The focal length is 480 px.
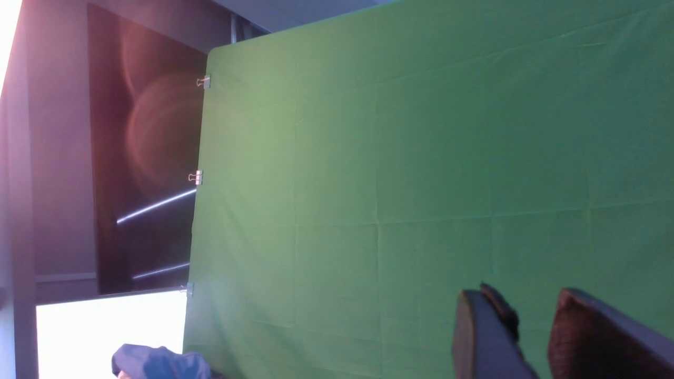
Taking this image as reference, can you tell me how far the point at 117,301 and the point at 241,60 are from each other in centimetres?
56.4

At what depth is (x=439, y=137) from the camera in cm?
72.9

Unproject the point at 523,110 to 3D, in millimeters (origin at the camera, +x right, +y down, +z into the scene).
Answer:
(261, -116, 668)

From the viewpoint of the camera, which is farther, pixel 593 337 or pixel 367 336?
pixel 367 336

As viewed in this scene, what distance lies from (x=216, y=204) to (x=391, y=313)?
1.416ft

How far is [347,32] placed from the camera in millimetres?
832

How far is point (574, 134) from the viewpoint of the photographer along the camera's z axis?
0.634 meters

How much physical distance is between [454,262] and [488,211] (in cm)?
9.0

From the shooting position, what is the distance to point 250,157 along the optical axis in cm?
92.9

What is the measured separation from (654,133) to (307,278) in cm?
55.5

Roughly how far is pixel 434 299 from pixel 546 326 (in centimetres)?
15.5

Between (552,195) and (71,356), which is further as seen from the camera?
(71,356)

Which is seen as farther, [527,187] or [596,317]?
[527,187]

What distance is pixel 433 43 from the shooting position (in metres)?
0.748

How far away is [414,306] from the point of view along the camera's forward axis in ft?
2.395

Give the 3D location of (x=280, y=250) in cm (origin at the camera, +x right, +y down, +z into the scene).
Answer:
(-10.3, 10.3, 87.2)

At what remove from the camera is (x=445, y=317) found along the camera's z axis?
704 millimetres

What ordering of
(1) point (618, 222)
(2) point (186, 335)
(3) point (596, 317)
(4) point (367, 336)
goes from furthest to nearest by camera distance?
1. (2) point (186, 335)
2. (4) point (367, 336)
3. (1) point (618, 222)
4. (3) point (596, 317)

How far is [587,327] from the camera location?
10.7cm

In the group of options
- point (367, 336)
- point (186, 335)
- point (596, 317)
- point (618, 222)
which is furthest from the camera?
point (186, 335)

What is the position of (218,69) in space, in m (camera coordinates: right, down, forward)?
(-0.245, -0.258, 0.993)

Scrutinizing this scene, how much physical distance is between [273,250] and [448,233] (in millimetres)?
334

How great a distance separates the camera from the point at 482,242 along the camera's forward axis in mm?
684
